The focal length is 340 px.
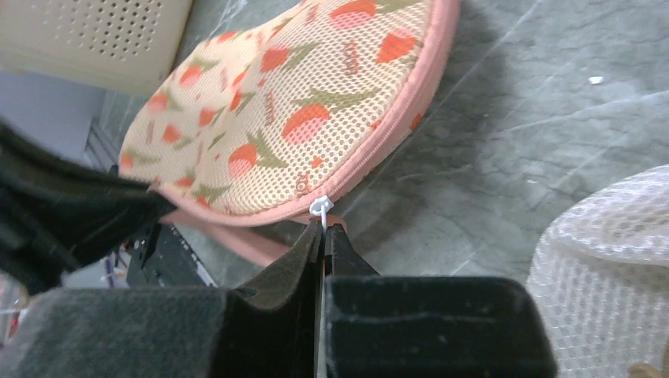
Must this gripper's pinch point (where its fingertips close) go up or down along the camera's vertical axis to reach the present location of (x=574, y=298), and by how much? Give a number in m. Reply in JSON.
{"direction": "down", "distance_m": 0.025}

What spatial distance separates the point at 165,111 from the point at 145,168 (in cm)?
6.2

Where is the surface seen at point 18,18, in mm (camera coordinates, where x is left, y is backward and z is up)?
(304, -320, 159)

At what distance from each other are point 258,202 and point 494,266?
0.122 m

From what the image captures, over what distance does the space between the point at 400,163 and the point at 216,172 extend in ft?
0.367

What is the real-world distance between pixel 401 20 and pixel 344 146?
0.203ft

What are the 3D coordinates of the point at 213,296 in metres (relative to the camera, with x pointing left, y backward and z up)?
(0.012, -0.033, -0.010)

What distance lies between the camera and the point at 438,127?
0.648 feet

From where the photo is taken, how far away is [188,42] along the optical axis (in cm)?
42.0

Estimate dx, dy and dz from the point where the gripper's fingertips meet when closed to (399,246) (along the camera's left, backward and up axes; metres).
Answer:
(-0.041, -0.057, -0.017)

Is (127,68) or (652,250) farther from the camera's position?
(127,68)

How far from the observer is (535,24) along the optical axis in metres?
0.169

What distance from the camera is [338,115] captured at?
0.504 feet

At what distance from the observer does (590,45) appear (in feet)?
0.504

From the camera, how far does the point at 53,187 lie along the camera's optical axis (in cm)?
20.1

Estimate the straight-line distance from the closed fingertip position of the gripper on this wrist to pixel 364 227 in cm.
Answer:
7.8

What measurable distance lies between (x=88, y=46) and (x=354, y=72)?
36.4cm

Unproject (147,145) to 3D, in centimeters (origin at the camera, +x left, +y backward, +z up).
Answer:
(16.6, -29.2, 3.6)

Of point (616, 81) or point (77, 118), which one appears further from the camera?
point (77, 118)

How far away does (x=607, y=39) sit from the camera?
150 mm

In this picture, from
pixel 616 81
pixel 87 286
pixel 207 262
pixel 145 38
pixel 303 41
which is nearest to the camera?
pixel 616 81

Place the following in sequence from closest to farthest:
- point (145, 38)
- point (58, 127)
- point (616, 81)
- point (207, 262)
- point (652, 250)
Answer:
point (652, 250)
point (616, 81)
point (207, 262)
point (145, 38)
point (58, 127)

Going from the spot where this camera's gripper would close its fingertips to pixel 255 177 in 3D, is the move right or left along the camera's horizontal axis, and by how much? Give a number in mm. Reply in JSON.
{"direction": "left", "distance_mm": 38}

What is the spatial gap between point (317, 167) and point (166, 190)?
0.148 m

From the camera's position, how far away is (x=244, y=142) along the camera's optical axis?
0.639ft

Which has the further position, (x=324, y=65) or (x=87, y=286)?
(x=87, y=286)

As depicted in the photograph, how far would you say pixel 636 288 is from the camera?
0.125 meters
